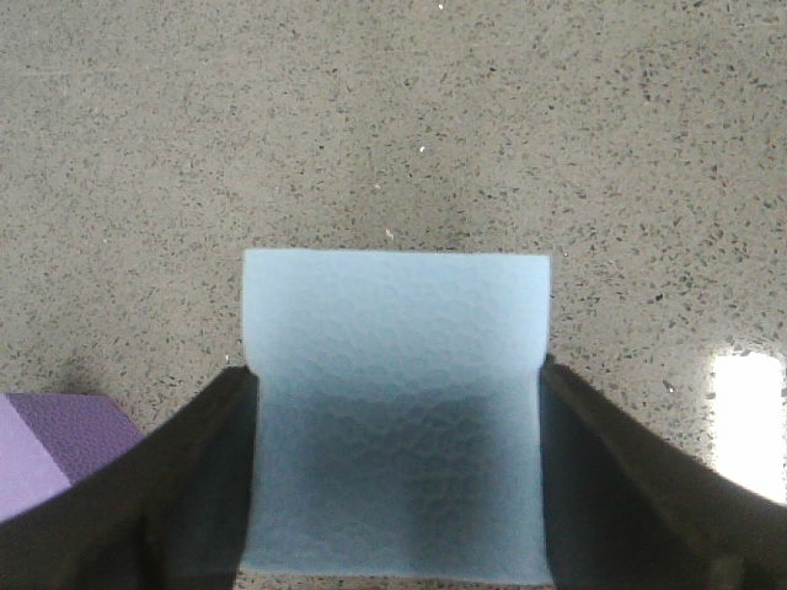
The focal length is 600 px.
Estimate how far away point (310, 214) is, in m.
0.291
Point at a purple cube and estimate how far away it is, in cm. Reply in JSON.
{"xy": [58, 436], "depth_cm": 24.1}
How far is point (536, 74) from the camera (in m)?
0.277
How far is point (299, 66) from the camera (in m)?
0.314
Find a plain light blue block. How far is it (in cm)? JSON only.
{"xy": [397, 361], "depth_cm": 11.2}
